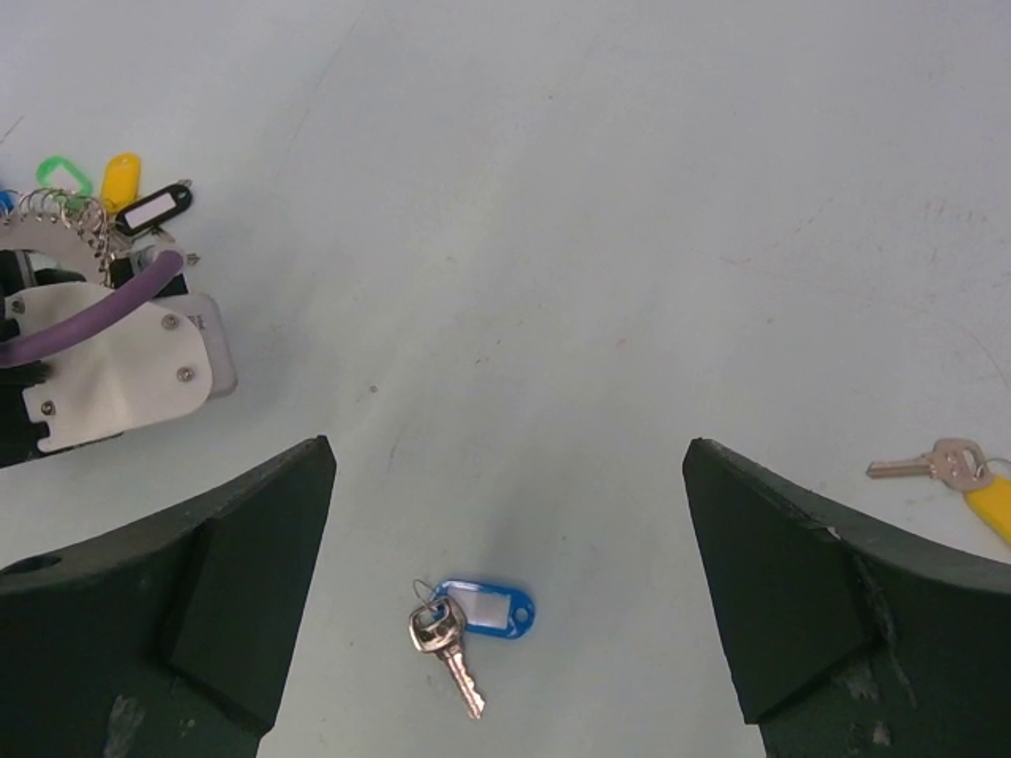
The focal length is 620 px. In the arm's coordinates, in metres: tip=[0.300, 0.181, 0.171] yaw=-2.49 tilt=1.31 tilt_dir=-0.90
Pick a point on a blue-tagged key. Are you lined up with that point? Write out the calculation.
Blue-tagged key: at (499, 611)
Where the gripper would land if lowered vertically: (545, 552)
Offset right in the image ≈ -0.022 m
Offset up in the image ≈ -0.026 m
Image right, in the arm's axes = (cos(yaw), sin(yaw)) = (cos(-2.49), sin(-2.49)) = (-0.795, -0.606)
Image up, in the arm's axes = (-sin(yaw), cos(yaw)) = (0.606, -0.795)
Move = offset right * image right + offset up * image up = -0.022 * (-0.795, -0.606) + (-0.026) * (0.606, -0.795) = (0.002, 0.034) m
New position = tip + move = (0.300, 0.181) + (0.002, 0.034) = (0.302, 0.215) m
Length of the move = sqrt(0.002^2 + 0.034^2) = 0.034 m
Lined up (within 0.02 m)? 0.034 >= 0.02, so no
